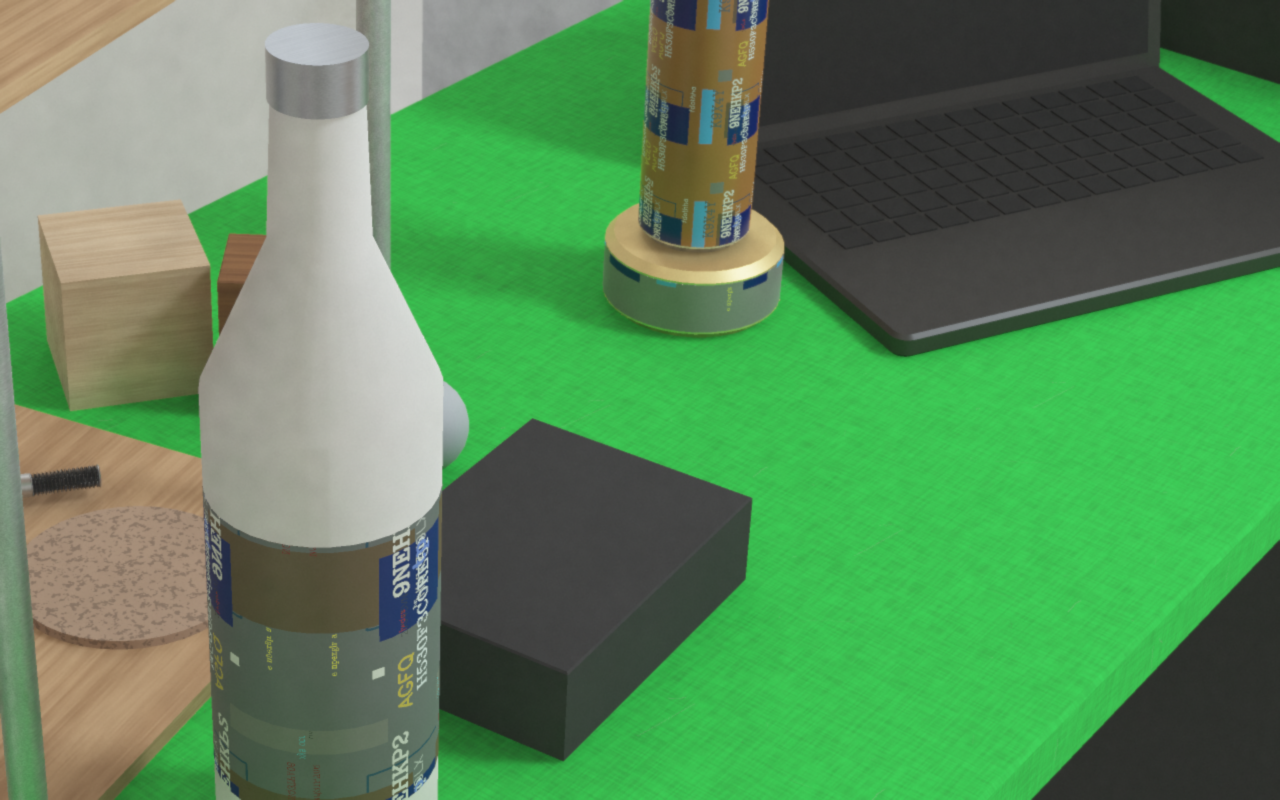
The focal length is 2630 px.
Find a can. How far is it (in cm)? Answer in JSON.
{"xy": [692, 280], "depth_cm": 121.2}
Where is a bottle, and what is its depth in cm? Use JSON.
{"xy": [322, 472], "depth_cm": 79.5}
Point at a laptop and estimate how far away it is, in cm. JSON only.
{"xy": [999, 164], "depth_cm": 137.6}
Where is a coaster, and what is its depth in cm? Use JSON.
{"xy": [120, 578], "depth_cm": 102.6}
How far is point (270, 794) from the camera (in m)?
0.864
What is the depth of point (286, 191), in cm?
77.4
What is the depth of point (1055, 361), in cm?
123.0
